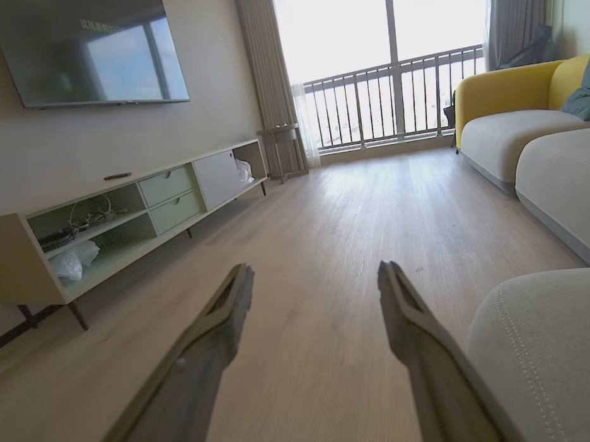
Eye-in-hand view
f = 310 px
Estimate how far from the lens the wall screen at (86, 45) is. 157 cm
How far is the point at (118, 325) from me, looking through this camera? 120 cm
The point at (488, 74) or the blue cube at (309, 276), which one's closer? I can't see the blue cube here.
